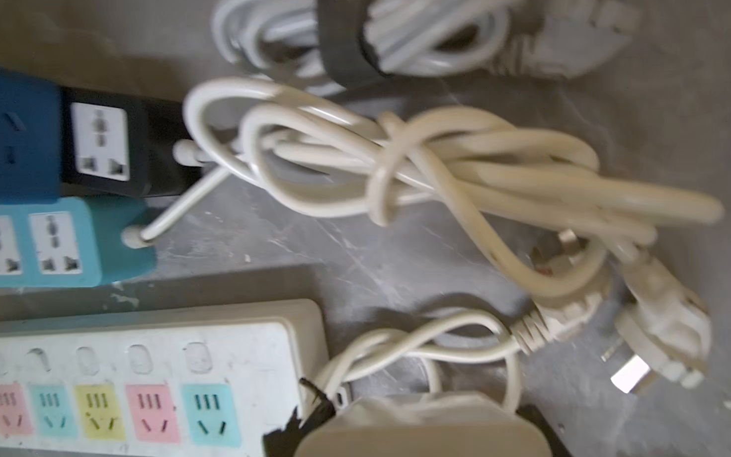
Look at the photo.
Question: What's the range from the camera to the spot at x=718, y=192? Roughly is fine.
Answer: Its depth is about 0.12 m.

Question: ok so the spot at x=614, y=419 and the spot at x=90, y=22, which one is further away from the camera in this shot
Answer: The spot at x=90, y=22 lies farther out.

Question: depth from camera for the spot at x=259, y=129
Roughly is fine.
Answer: 0.15 m.

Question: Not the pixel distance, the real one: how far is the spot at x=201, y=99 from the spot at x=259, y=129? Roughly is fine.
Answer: About 0.03 m.

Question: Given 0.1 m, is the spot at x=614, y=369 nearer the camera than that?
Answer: no

